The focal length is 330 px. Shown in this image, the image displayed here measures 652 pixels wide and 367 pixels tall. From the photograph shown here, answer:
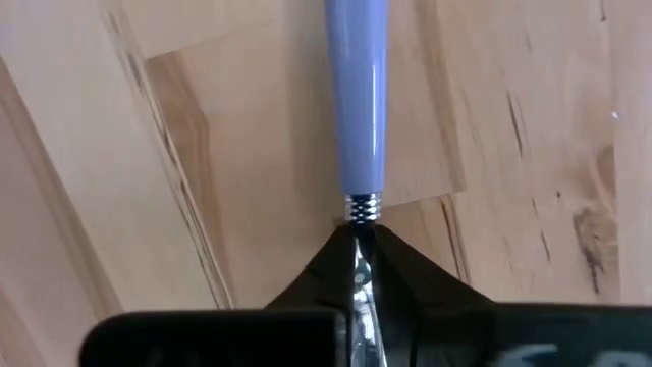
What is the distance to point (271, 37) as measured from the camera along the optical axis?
0.09 meters

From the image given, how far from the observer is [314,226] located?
10.8cm

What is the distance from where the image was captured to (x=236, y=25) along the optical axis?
0.304 ft

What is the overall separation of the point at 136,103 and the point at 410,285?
9.5 cm

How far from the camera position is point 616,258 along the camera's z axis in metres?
0.10

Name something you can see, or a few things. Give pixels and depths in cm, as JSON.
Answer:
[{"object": "purple-handled spoon", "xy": [357, 92], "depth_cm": 8.8}]

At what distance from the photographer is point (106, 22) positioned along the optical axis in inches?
3.73

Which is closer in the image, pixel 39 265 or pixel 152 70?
pixel 152 70

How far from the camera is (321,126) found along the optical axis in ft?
0.32

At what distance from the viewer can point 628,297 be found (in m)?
0.11

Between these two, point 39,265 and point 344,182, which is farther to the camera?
point 39,265

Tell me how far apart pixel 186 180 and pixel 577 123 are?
0.12 metres

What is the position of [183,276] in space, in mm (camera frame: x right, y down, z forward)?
(-53, 33, 117)

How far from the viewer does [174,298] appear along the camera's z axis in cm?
12.0

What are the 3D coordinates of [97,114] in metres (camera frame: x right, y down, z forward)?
(-0.074, -0.022, 0.103)

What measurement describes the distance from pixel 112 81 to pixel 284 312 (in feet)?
0.33

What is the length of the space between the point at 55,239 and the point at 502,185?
15.2 centimetres
